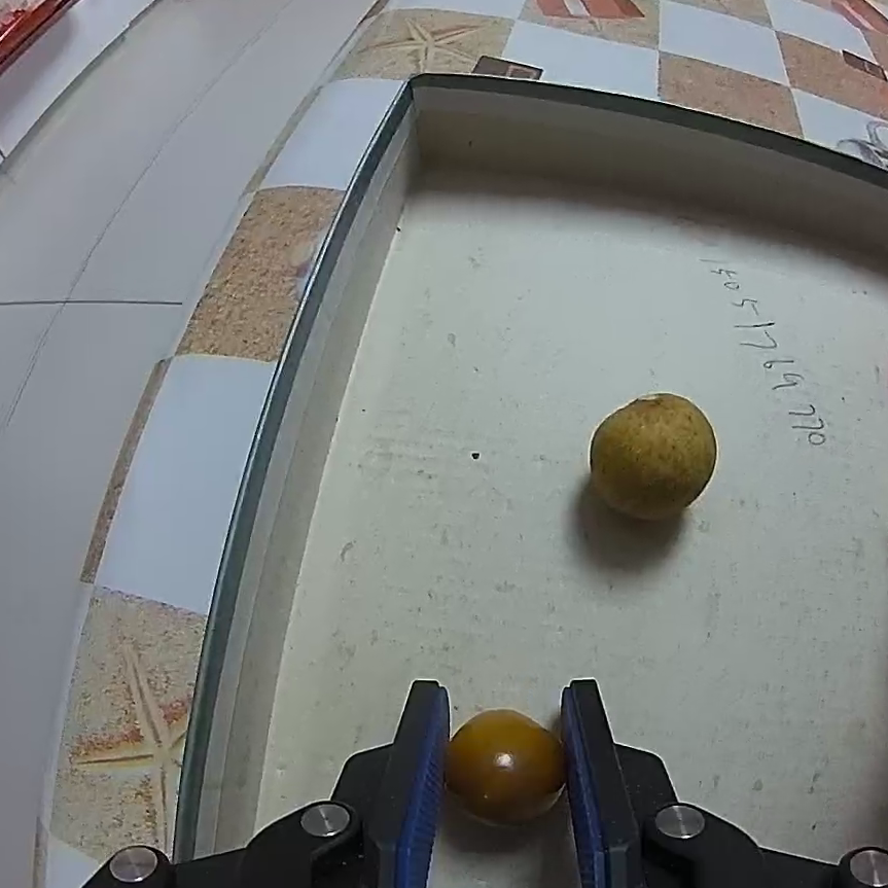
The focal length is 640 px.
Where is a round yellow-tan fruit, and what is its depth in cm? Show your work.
Position in the image: (651, 449)
Opposite edges: (611, 414), (695, 498)
Apparent span = √((695 - 611)² + (498 - 414)²) = 119 px
True span ≈ 2.4 cm
Depth = focal length × true span / apparent span = 640 × 2.4 / 119 = 12.9 cm
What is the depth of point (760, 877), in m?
0.065
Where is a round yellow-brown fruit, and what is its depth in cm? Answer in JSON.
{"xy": [502, 765], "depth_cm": 10.7}
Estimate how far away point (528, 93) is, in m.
0.148
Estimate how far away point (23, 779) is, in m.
0.625
